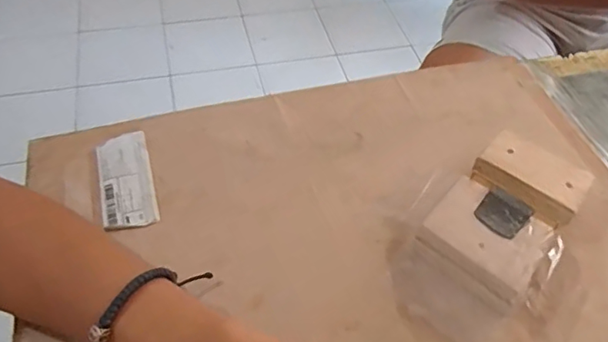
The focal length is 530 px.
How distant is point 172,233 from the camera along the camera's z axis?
39.3 centimetres

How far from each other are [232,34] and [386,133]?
166.5cm

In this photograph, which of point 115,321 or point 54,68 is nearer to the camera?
point 115,321

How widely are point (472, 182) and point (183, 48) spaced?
174.1 centimetres

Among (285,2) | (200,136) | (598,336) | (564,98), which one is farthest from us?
(285,2)

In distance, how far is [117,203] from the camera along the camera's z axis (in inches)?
16.13

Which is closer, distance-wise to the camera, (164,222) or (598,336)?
(598,336)

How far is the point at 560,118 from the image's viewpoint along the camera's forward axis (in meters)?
0.474

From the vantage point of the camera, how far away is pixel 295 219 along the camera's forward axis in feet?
1.313

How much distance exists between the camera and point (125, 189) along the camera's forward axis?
1.371 ft

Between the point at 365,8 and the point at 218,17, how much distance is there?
1.882ft

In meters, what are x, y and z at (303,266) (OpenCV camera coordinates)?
(0.000, 0.068, 0.377)

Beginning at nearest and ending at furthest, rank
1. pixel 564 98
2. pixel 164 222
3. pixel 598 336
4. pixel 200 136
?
pixel 598 336 → pixel 164 222 → pixel 200 136 → pixel 564 98

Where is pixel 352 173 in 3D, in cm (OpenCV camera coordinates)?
(4.0, 0.2, 42.4)

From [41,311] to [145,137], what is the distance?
0.564ft

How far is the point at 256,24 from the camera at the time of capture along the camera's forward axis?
203.6 centimetres

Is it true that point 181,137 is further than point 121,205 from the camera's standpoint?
Yes

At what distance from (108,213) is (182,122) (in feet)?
0.339

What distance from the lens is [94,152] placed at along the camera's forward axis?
44.4cm

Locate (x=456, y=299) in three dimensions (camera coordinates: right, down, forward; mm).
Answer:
(103, 86, 352)

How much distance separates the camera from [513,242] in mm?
346

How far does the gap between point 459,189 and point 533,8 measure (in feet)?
2.217

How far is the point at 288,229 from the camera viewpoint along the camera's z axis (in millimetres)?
395
